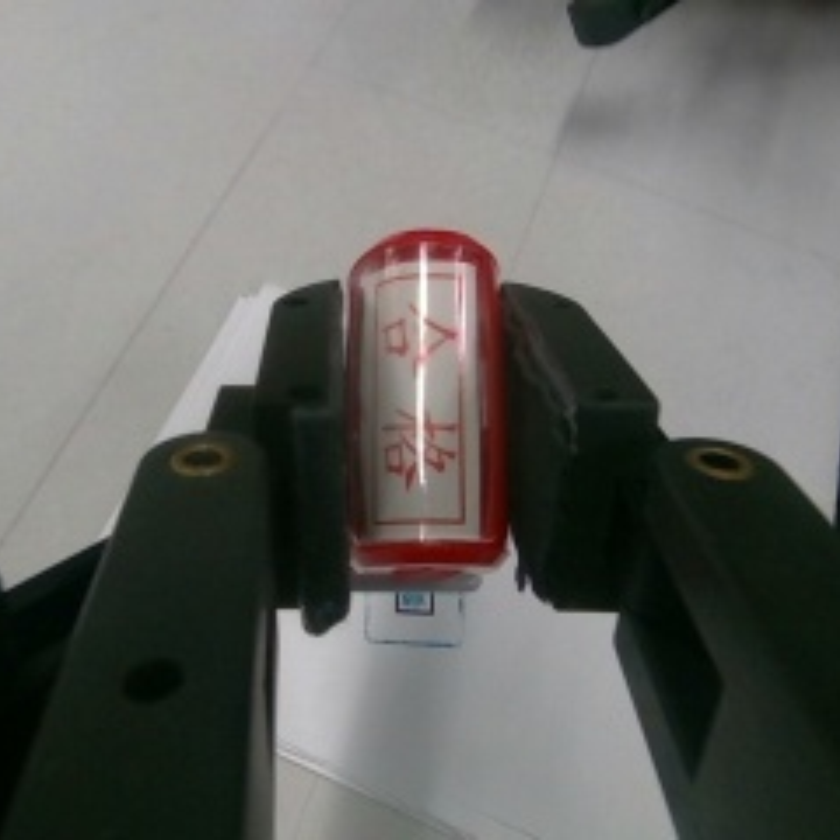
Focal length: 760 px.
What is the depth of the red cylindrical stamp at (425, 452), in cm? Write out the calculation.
Real size: about 4.7 cm
Opposite edges: (420, 232), (429, 575)
Size in the image = sqrt((429 - 420)^2 + (575 - 232)^2) = 343 px
Distance from the camera = focal length * real size / size in the image = 760 * 4.7 / 343 = 10.4 cm
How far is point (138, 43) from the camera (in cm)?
26.1
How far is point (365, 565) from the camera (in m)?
0.101
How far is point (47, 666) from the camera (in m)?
0.069
